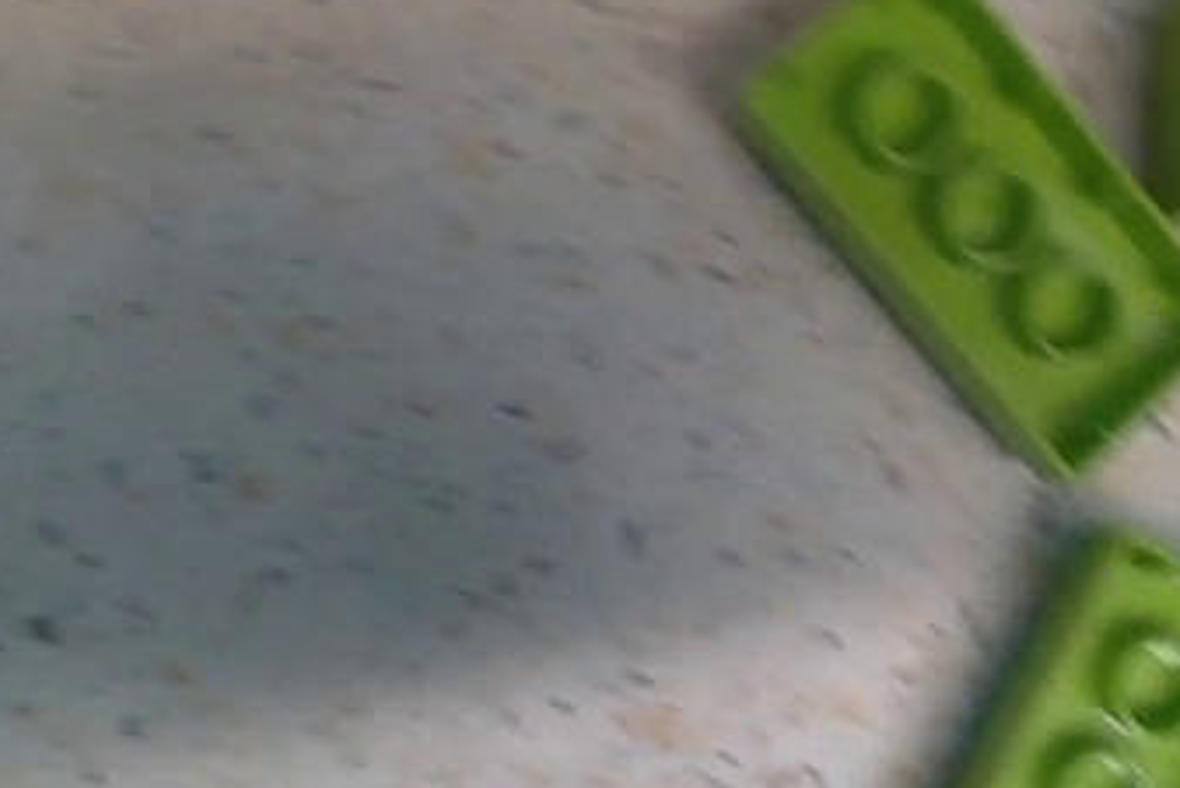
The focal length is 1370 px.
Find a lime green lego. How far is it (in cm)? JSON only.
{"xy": [908, 117], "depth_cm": 17.0}
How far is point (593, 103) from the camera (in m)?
0.174
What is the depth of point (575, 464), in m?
0.174
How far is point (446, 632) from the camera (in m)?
0.172
